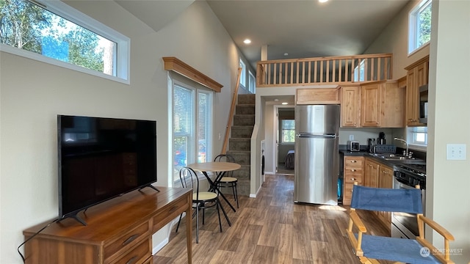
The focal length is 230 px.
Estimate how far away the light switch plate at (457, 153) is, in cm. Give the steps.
Edge pixels: (446, 152), (466, 152)
Actual size ≈ 14.0 cm
Apparent size = 466 - 446 = 20 px
Depth = focal length * actual size / apparent size = 230 * 14.0 / 20 = 161.0 cm
